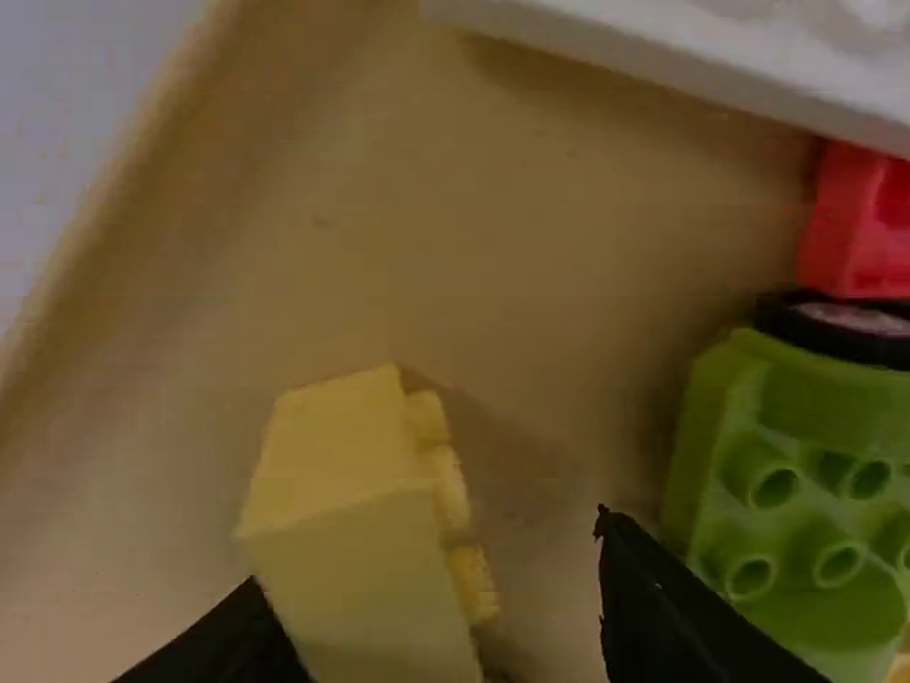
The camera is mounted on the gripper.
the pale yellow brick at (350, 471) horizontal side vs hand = left
